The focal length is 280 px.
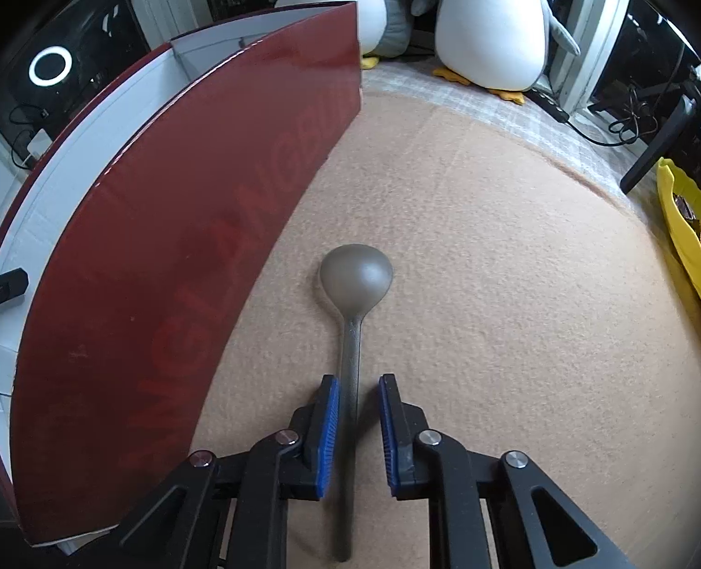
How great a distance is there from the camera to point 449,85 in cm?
24.0

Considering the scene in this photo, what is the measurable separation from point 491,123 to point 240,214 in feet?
0.76

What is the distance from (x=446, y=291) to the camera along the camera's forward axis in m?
0.14

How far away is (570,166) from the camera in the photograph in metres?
0.18

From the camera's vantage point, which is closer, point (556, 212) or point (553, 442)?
point (553, 442)

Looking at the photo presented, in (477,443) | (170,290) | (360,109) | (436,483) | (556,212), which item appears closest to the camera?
(436,483)

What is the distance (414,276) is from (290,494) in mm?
117

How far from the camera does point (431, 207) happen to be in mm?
164

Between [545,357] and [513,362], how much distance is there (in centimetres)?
2.2

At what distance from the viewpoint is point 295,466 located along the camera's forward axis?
0.07 m

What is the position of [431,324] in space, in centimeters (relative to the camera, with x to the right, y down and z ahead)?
(4.0, 1.9, 13.5)

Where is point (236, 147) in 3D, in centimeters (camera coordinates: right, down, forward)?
(-4.3, -5.3, 9.3)

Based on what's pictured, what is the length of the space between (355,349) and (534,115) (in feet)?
1.01

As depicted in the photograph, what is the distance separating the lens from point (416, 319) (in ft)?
0.45

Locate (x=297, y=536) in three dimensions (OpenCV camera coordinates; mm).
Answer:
(-27, 121, 95)

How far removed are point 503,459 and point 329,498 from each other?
0.278 ft

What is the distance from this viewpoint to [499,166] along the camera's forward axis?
0.18 metres

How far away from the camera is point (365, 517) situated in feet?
0.32

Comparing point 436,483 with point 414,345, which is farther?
point 414,345

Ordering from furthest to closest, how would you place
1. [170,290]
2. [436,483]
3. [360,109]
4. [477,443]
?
[360,109], [477,443], [170,290], [436,483]

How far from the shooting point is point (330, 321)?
13.9cm

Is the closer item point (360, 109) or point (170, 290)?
point (170, 290)

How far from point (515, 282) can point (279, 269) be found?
0.13 meters
